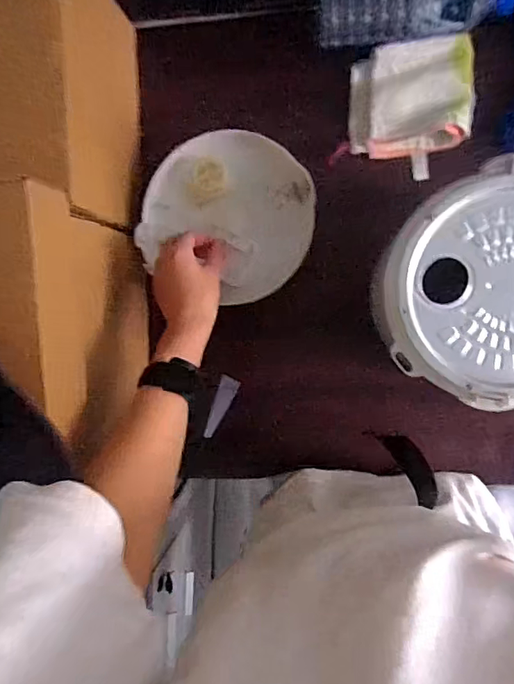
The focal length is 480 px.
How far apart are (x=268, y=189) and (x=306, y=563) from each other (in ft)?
1.331

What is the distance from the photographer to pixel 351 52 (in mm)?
588

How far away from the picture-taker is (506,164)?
41.1cm

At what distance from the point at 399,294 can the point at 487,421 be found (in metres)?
0.299

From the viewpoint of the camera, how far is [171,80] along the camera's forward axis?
0.628 m

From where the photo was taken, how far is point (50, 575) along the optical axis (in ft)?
0.831

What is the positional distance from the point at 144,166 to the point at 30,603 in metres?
0.546

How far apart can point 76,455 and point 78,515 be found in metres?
0.146

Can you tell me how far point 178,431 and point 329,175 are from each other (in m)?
0.372

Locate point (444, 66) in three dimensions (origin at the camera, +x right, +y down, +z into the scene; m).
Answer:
(0.219, -0.322, 0.561)

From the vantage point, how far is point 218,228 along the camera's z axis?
0.586 metres

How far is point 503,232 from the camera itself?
41.5 centimetres

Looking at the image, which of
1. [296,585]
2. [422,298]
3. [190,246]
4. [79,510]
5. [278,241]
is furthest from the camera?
[278,241]

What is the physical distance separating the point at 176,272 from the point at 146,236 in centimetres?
14.3

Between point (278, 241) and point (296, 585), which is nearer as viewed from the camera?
point (296, 585)

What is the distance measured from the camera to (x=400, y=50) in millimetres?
565

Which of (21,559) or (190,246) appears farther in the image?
(190,246)

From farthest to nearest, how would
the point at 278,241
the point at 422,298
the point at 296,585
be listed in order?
the point at 278,241, the point at 422,298, the point at 296,585

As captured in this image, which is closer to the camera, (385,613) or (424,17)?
(385,613)

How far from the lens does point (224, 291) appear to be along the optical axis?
0.565 meters

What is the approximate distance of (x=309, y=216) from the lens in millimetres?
571

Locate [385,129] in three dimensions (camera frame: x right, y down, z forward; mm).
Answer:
(157, -260, 586)

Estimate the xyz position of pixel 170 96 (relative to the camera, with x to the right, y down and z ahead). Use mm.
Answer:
(-114, -326, 636)
